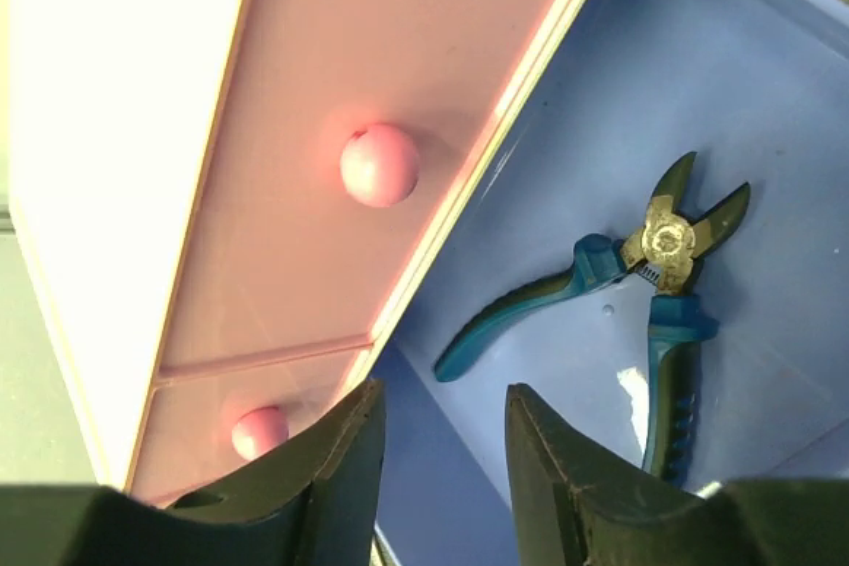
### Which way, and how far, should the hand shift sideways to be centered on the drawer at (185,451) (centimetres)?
left by 8.6 centimeters

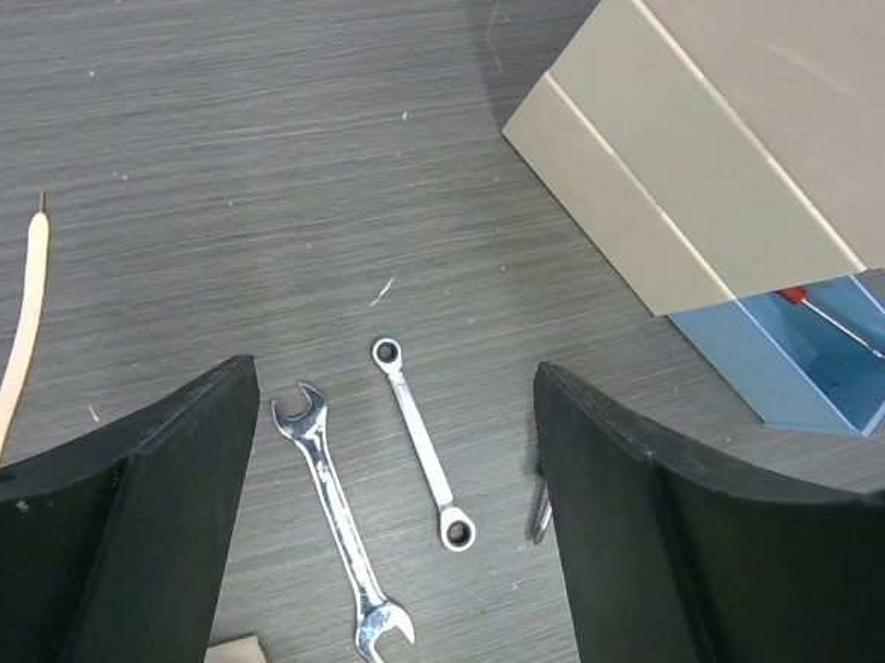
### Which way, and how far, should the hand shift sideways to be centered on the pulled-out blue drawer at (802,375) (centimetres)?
right by 23.6 centimeters

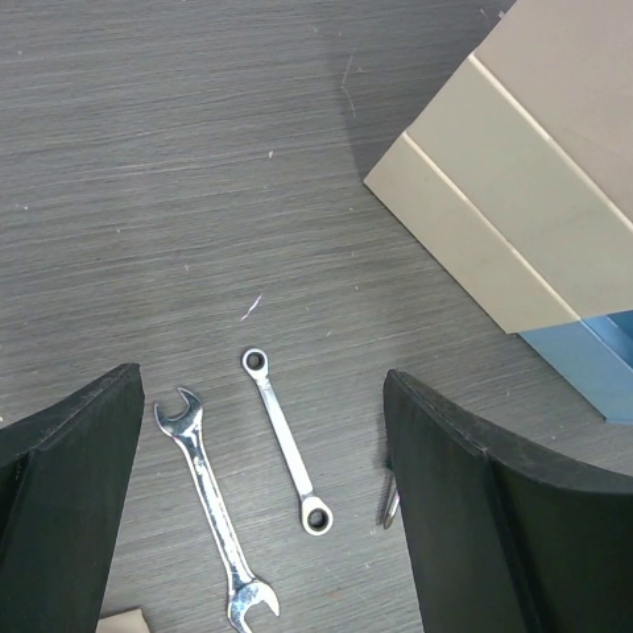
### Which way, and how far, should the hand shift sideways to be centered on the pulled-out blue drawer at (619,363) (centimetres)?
right by 23.8 centimeters

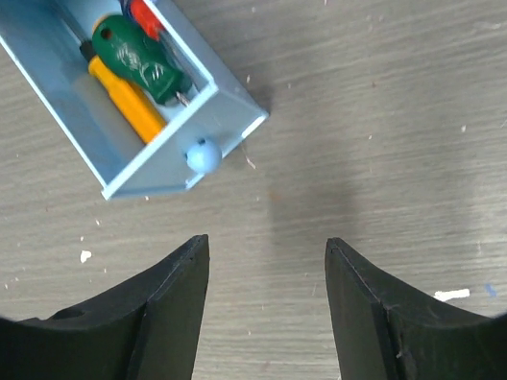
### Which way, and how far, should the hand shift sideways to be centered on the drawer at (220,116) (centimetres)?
left by 2.2 centimeters

